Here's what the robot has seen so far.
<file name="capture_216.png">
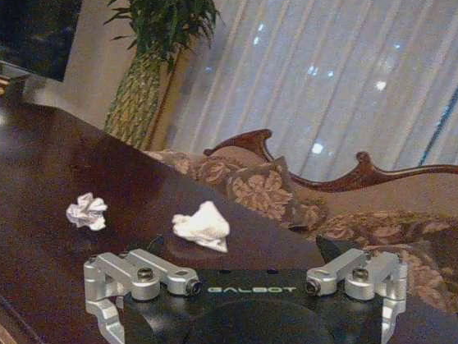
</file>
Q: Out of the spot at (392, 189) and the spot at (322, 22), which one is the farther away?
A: the spot at (322, 22)
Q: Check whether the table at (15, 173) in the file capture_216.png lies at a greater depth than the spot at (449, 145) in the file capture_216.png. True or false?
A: false
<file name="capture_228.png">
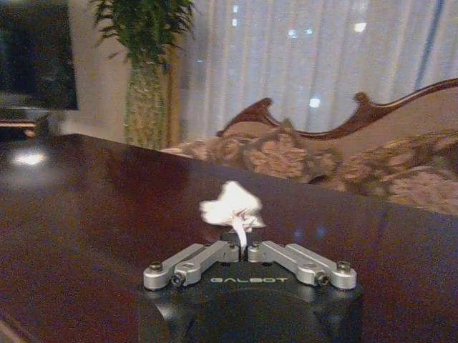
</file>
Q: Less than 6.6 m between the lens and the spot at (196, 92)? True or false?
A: true
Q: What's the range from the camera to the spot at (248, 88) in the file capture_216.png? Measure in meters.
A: 2.64 m
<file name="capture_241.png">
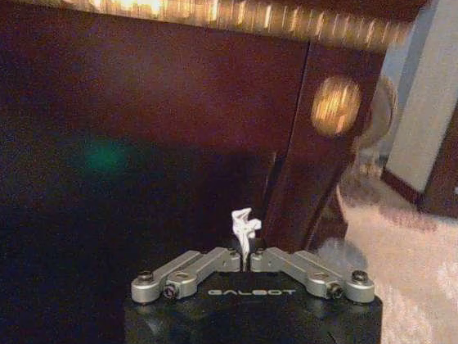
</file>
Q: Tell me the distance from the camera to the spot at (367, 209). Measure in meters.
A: 1.74 m
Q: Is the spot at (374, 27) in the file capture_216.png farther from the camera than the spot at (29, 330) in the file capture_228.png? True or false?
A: true
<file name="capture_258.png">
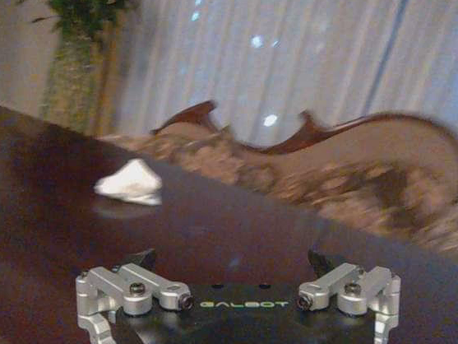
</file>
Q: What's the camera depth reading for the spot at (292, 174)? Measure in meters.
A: 1.60 m
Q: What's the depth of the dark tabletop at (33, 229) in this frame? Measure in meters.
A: 0.29 m
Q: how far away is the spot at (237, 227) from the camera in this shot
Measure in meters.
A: 0.41 m
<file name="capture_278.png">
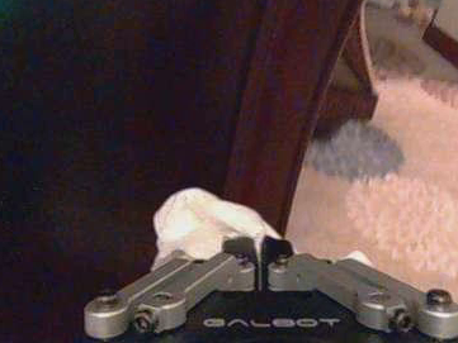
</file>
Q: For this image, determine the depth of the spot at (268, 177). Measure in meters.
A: 0.45 m
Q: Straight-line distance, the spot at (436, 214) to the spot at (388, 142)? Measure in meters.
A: 0.30 m
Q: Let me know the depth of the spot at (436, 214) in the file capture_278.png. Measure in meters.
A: 1.13 m
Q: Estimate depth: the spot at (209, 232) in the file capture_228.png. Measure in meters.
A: 0.35 m
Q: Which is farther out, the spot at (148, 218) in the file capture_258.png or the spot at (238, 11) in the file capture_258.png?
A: the spot at (238, 11) in the file capture_258.png
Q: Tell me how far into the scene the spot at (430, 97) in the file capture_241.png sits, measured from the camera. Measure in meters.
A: 1.91 m
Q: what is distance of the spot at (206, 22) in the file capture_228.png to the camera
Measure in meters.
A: 2.53 m
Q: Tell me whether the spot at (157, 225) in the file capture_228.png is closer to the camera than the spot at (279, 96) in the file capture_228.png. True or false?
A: true
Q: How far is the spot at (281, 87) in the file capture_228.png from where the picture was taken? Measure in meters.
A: 2.37 m
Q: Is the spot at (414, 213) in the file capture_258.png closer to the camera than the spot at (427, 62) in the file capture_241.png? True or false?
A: true
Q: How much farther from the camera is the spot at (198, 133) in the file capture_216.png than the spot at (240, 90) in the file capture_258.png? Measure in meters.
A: 0.37 m
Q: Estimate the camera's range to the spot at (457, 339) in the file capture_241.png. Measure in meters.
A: 0.99 m
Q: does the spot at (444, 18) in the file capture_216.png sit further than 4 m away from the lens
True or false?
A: false
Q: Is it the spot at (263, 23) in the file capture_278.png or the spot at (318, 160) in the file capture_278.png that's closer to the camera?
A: the spot at (263, 23) in the file capture_278.png
